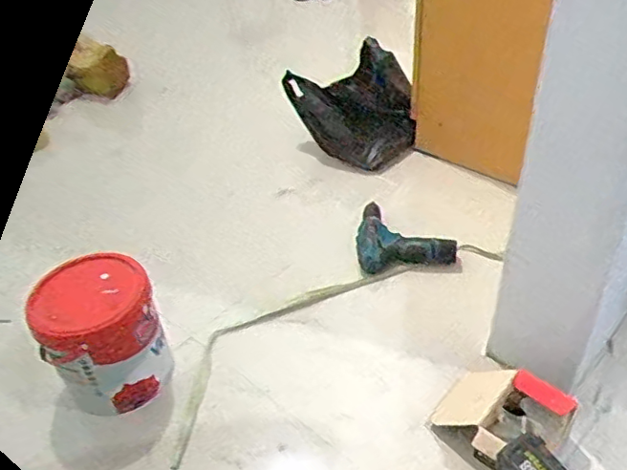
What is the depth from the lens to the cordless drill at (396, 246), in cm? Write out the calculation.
Edges: (361, 217), (455, 262)
Real size across the line of sight ≈ 21.0 cm
Size in pixels = √((455 - 361)² + (262 - 217)²) = 104 px
Focal length ≈ 590 px
Distance from the camera = focal length · real size / size in pixels = 590 · 21.0 / 104 = 119.1 cm
